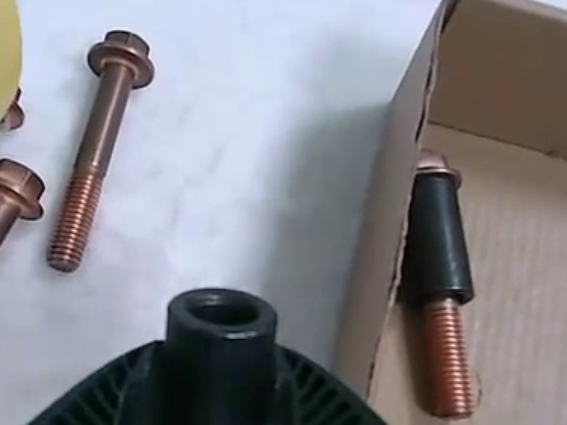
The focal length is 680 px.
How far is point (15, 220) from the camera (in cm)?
19.3
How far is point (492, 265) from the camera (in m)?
0.210
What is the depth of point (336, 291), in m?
0.204
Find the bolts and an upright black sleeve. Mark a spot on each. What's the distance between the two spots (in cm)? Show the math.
Bolts: at (92, 152), depth ≈ 20.2 cm
Upright black sleeve: at (216, 393), depth ≈ 11.8 cm
Offset in the image plane ≈ 6.8 cm
Depth offset = 20.2 − 11.8 = 8.4 cm
Straight-line distance = √(offset in the image plane² + depth offset²) = √(6.8² + 8.4²) = 10.8 cm
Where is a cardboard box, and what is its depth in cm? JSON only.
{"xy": [549, 68], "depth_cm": 19.2}
